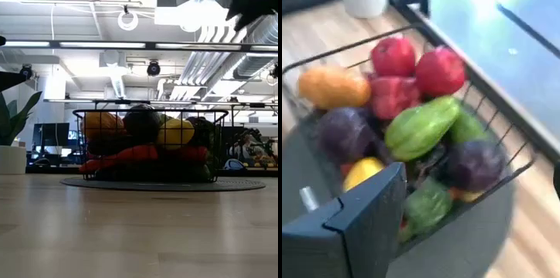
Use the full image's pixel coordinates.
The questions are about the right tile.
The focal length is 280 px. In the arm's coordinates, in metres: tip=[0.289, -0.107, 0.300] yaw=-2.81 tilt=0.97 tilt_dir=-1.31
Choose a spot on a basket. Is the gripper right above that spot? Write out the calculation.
Basket: pixel (291, 67)
Where the gripper would land: (438, 273)
Offset right in the picture ~ -0.212 m
Offset up in the picture ~ 0.224 m
Picture right, in the arm's axes = (cos(yaw), sin(yaw)) = (cos(-2.81), sin(-2.81)) = (-0.946, -0.326)
Picture up, in the arm's axes = (-sin(yaw), cos(yaw)) = (0.326, -0.946)
Move = offset right * picture right + offset up * picture up = -0.212 * (-0.946, -0.326) + 0.224 * (0.326, -0.946) = (0.274, -0.143) m
Target = tip + move = (0.289, -0.107) + (0.274, -0.143) = (0.563, -0.250) m
Length of the move = sqrt(0.274**2 + (-0.143)**2) = 0.309 m
Lined up (within 0.02 m)? 0.309 >= 0.02, so no
